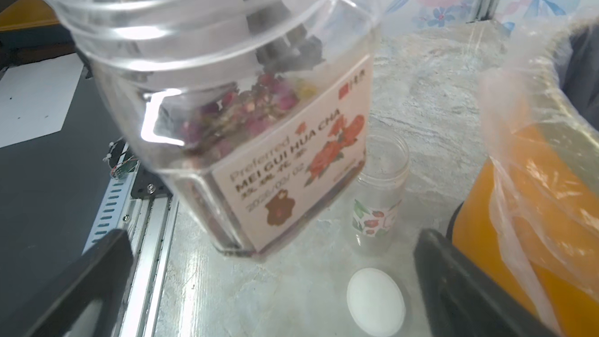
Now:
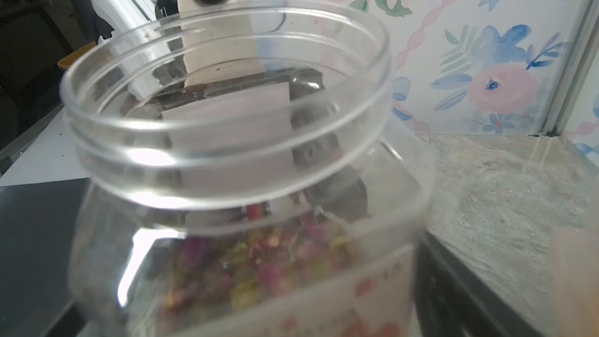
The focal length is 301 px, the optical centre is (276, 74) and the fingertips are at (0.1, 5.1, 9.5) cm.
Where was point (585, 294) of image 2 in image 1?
[502, 111]
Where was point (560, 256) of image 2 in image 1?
[485, 90]
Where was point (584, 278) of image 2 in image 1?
[502, 100]
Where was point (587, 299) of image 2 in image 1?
[503, 113]
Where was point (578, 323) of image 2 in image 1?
[495, 130]
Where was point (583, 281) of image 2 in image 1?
[501, 102]
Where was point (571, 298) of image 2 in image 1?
[492, 117]
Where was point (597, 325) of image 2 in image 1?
[510, 128]
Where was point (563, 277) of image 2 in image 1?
[487, 106]
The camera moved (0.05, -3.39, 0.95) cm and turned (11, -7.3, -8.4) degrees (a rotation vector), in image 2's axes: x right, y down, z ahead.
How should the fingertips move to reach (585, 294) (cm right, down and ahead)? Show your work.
In image 1: (502, 111)
Lens distortion: small, but non-square pixels can throw off triangulation
Estimated depth ≈ 18.3 cm
Right of the camera ≈ 18.9 cm
Down from the camera ≈ 12.5 cm
Offset = (right, down, depth) − fingertips = (18.9, 12.5, 18.3) − (0.1, 5.1, 9.5) = (18.8, 7.4, 8.8) cm
Between the fingers? no
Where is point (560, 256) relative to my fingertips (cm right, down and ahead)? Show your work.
In image 1: (485, 90)
Lens distortion: small, but non-square pixels can throw off triangulation
Estimated depth ≈ 21.9 cm
Right of the camera ≈ 20.8 cm
Down from the camera ≈ 12.4 cm
Offset = (right, down, depth) − fingertips = (20.8, 12.4, 21.9) − (0.1, 5.1, 9.5) = (20.7, 7.3, 12.4) cm
Between the fingers? no
